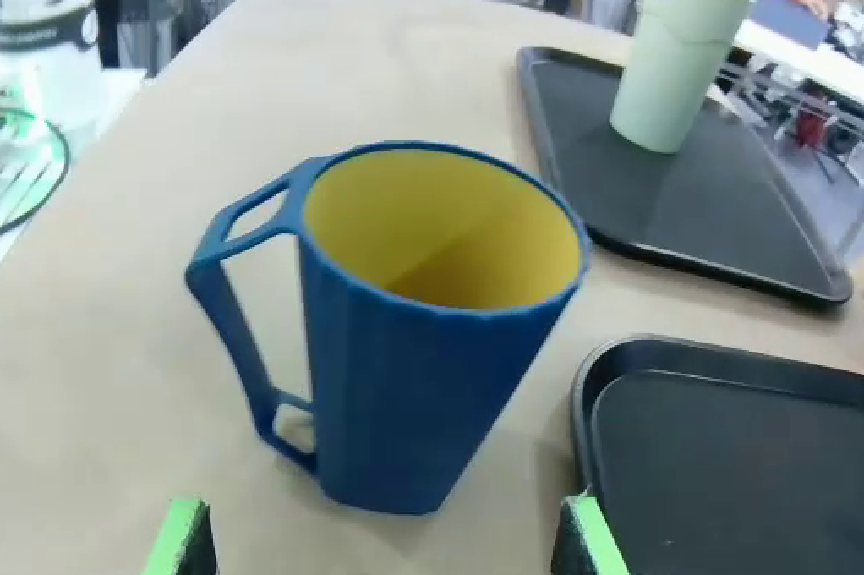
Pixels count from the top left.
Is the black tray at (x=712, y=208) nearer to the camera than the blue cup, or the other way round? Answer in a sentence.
The blue cup sits closer.
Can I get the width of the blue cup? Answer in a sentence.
My estimate is 9.5 cm.
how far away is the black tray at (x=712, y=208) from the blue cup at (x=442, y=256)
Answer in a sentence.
That's roughly 32.3 cm.
